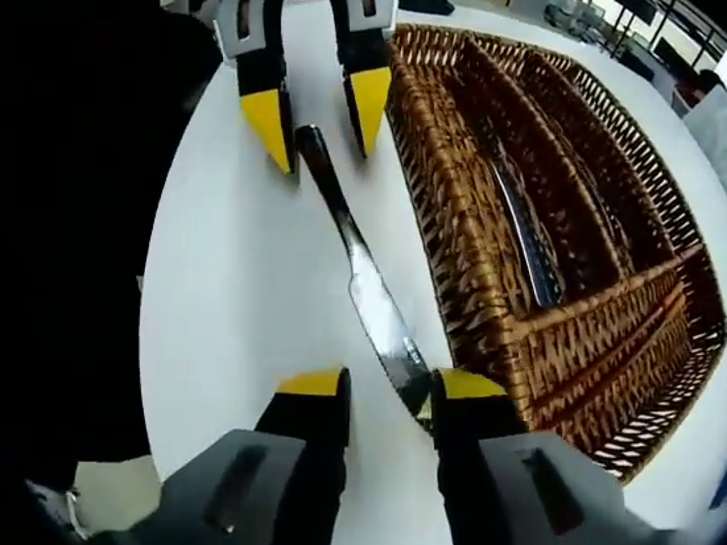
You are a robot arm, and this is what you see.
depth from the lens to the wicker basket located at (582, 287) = 12.4 cm.
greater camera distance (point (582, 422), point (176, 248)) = Point (176, 248).
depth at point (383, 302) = 13.8 cm.
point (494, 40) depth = 17.9 cm.
